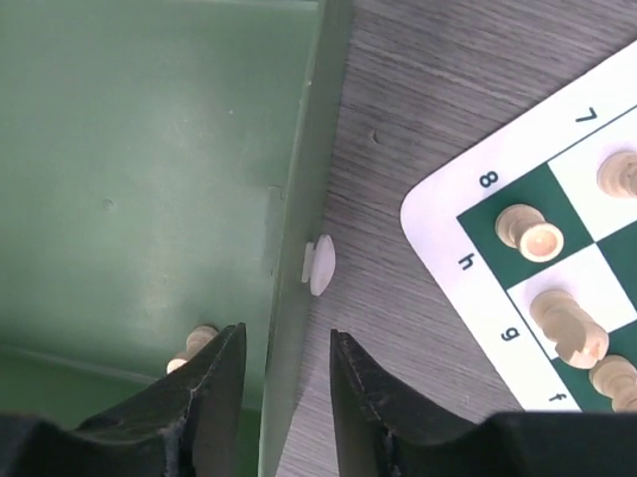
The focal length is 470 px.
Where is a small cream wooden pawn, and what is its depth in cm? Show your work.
Pixel: (581, 341)
Edges: (555, 341), (585, 312)
Size in the image = √((585 - 555)² + (341 - 312)²) = 42 px
Actual size ≈ 1.4 cm
Depth = focal length × actual size / size in the image = 470 × 1.4 / 42 = 15.7 cm
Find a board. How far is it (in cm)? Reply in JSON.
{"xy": [542, 160], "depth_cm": 16.9}
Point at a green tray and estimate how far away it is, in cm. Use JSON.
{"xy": [121, 165], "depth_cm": 20.2}
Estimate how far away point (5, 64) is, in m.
0.197
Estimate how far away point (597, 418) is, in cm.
3.4
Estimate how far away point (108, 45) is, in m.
0.186
